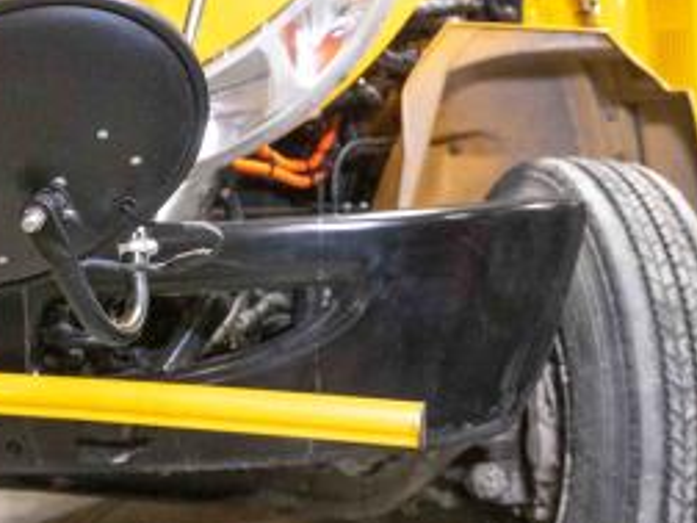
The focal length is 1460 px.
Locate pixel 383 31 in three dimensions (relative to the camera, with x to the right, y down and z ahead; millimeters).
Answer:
(42, -280, 1764)

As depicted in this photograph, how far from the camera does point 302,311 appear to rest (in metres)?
1.86

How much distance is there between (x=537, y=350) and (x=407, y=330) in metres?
0.19

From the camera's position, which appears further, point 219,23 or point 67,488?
point 67,488

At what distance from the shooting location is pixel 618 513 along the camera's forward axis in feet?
6.93

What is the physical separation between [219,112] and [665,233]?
2.60ft

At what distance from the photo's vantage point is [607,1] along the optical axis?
9.65 ft

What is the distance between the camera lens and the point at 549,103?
2.63 metres

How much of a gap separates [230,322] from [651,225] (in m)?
0.67

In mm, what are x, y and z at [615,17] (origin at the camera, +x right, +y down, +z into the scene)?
(540, -493, 2942)

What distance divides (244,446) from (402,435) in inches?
8.3

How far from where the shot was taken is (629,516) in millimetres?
2098

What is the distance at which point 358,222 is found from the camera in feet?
5.92

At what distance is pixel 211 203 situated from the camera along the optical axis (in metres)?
1.96

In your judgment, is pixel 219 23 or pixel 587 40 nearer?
pixel 219 23

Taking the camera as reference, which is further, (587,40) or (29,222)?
(587,40)

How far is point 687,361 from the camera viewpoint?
213cm

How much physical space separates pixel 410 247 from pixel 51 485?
92 cm

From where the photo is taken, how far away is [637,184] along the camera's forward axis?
2.25 metres

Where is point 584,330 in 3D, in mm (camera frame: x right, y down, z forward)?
(347, 100, 2174)

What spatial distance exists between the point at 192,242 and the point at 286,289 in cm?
25
